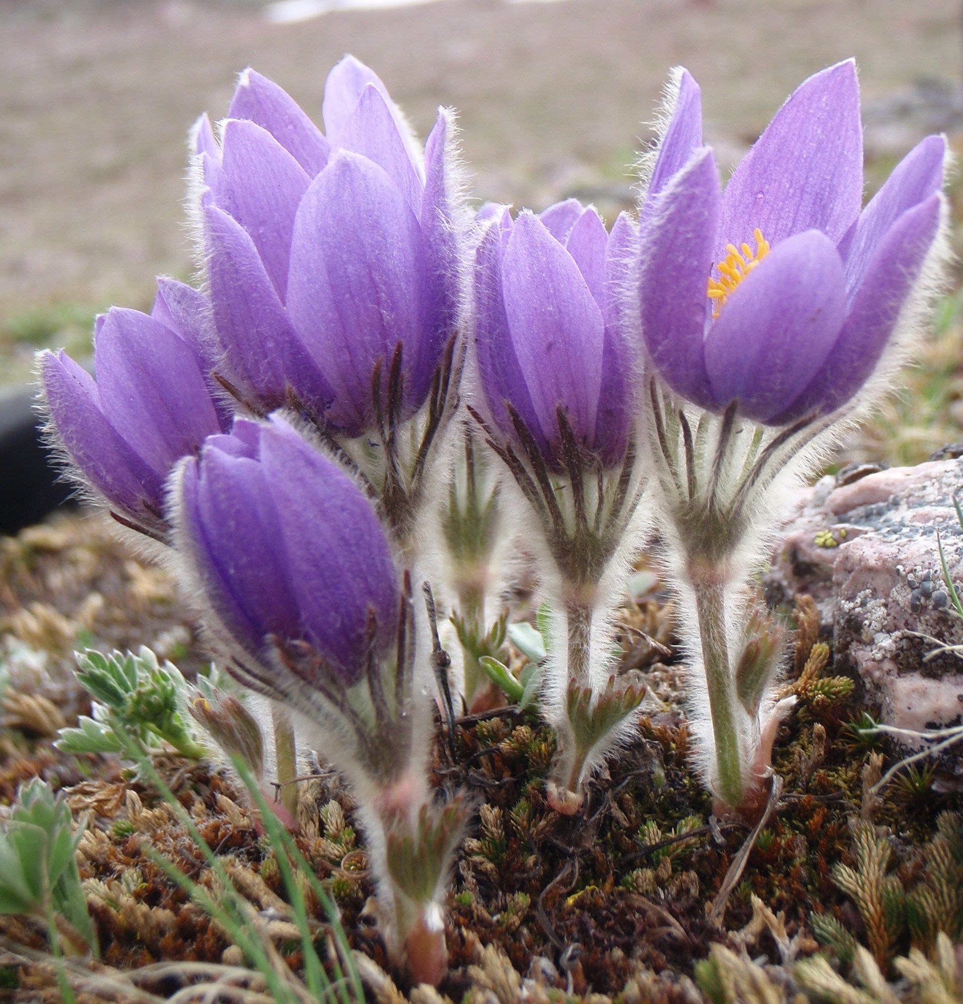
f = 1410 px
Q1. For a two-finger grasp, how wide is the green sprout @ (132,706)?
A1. Best guess: 1.6 cm.

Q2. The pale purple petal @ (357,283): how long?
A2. I'd say 3.1 cm.

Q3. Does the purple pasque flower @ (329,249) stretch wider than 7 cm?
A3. No

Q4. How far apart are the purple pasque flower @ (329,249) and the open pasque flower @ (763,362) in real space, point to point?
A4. My estimate is 5.0 cm.

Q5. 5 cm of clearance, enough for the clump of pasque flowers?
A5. No

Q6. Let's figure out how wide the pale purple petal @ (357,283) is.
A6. I'd say 1.5 cm.

